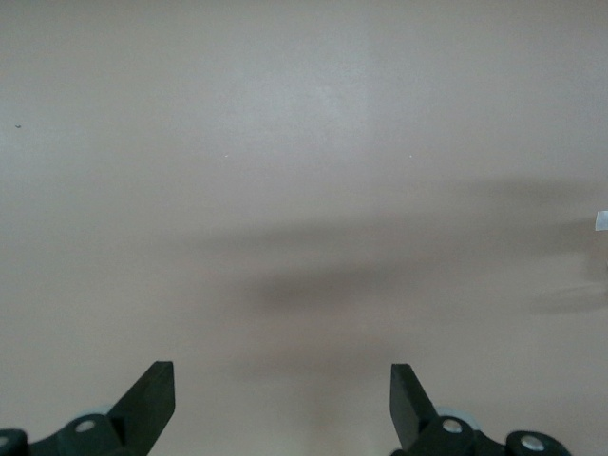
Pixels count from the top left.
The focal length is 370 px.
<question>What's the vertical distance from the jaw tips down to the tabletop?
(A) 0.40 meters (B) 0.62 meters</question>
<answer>A</answer>
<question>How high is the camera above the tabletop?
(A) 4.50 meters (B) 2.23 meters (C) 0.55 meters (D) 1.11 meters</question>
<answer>C</answer>
